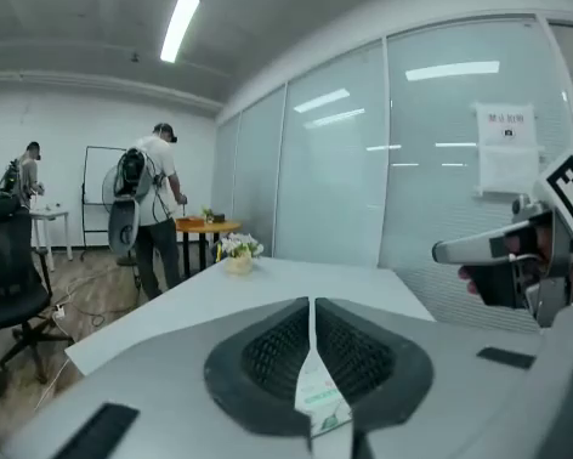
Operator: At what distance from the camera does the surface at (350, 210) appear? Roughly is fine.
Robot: 4 ft
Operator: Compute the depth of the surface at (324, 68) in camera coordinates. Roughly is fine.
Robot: 4 ft
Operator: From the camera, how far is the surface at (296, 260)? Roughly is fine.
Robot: 6 ft
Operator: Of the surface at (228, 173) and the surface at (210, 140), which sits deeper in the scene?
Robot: The surface at (210, 140)
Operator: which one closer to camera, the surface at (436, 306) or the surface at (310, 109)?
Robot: The surface at (436, 306)
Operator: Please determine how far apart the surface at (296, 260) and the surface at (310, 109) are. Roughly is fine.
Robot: 5 ft
